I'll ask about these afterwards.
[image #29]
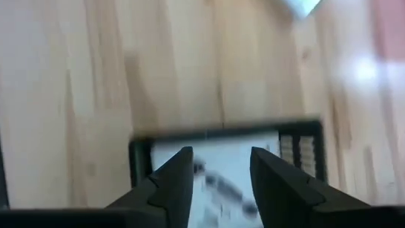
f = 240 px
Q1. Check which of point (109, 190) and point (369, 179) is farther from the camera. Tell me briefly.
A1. My answer is point (369, 179).

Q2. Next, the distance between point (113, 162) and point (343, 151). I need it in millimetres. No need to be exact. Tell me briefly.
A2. 237 mm

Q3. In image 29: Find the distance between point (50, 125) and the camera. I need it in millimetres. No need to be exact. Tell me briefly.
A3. I'd estimate 185 mm.

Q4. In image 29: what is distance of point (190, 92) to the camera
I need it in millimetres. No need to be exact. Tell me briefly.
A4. Roughly 218 mm from the viewpoint.

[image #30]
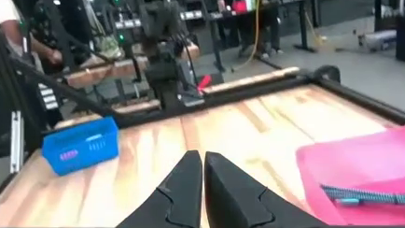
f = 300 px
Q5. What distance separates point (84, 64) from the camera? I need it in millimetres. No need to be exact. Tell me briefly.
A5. Estimated at 1906 mm.

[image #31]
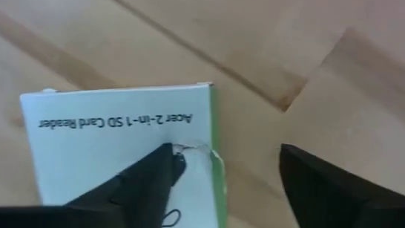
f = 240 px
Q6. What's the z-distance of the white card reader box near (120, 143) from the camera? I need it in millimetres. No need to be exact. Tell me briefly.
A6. Roughly 100 mm.

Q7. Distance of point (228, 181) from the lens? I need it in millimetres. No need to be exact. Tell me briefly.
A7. Looks like 110 mm.

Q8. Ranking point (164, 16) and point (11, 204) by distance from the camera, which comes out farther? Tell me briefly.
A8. point (11, 204)

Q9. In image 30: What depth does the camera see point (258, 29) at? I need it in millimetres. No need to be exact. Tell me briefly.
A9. It's about 4631 mm away.

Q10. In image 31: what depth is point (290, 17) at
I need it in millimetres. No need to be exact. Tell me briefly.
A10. It's 91 mm away.

